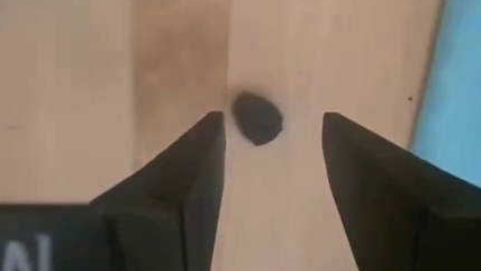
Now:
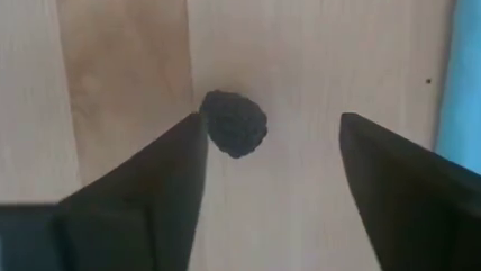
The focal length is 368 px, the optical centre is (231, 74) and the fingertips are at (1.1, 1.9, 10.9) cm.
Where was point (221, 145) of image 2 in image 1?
[247, 135]
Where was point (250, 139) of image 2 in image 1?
[268, 133]
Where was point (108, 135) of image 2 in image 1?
[160, 120]
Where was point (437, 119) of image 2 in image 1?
[415, 128]
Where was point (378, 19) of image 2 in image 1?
[375, 47]
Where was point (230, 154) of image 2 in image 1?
[254, 142]
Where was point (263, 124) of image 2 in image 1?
[280, 121]
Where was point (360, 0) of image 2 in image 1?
[362, 31]
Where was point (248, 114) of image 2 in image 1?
[269, 112]
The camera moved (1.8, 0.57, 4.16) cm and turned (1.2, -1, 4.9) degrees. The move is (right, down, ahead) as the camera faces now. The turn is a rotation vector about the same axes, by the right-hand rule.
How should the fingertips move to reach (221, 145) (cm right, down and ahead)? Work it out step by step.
Match in image 1: (247, 135)
Lens distortion: small
Without the rotation = (247, 135) rotated by (-1.2, 1, -4.9) degrees = (259, 141)
Disparity in x = 259 - 221 = 38 px
Pixels from centre = 259 - 231 = 28 px
Depth = (focal length * move right - pixels from centre * move ahead) / disparity = (368 * 1.8 - 28 * 4.16) / 38 = (662.4 - 116.48) / 38 = 545.92 / 38 = 14.4 cm
Right of the camera = (x - centre x) * depth / focal length = (221 - 231) * 14.4 / 368 = -0.4 cm
Down from the camera = (y - centre y) * depth / focal length = (145 - 74) * 14.4 / 368 = 2.8 cm
From the fingertips = (right, down, depth) - fingertips = (-0.4, 2.8, 14.4) - (1.1, 1.9, 10.9) = (-1.5, 0.9, 3.5) cm
Between the fingers? no
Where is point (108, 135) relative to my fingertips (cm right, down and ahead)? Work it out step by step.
Match in image 1: (160, 120)
Lens distortion: small
Without the rotation = (160, 120) rotated by (-1.2, 1, -4.9) degrees = (171, 133)
Disparity in x = 171 - 108 = 63 px
Pixels from centre = 171 - 231 = -60 px
Depth = (focal length * move right - pixels from centre * move ahead) / disparity = (368 * 1.8 - (-60) * 4.16) / 63 = (662.4 - (-249.6)) / 63 = 912 / 63 = 14.5 cm
Right of the camera = (x - centre x) * depth / focal length = (108 - 231) * 14.5 / 368 = -4.8 cm
Down from the camera = (y - centre y) * depth / focal length = (135 - 74) * 14.5 / 368 = 2.4 cm
From the fingertips = (right, down, depth) - fingertips = (-4.8, 2.4, 14.5) - (1.1, 1.9, 10.9) = (-5.9, 0.5, 3.6) cm
Between the fingers? no
